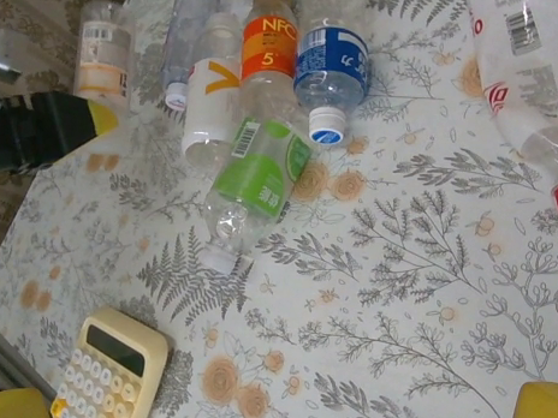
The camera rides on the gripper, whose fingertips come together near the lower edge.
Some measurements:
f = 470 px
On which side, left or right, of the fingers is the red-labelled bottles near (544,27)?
Pretty sure it's right.
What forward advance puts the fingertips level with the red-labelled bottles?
Estimated 28.5 cm.
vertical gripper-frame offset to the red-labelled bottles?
6.3 cm up in the tool frame.
